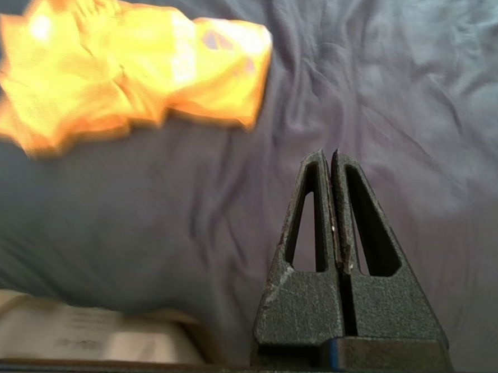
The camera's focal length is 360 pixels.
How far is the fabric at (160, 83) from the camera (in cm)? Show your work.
True size ≈ 27.8 cm
Opposite edges: (2, 58), (261, 99)
Size in the image = √((261 − 2)² + (99 − 58)²) = 262 px
Distance from the camera = focal length × true size ÷ size in the image = 360 × 27.8 ÷ 262 = 38.2 cm
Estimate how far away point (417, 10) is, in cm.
53.3
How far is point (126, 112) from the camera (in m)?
0.379
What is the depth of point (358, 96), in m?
0.408
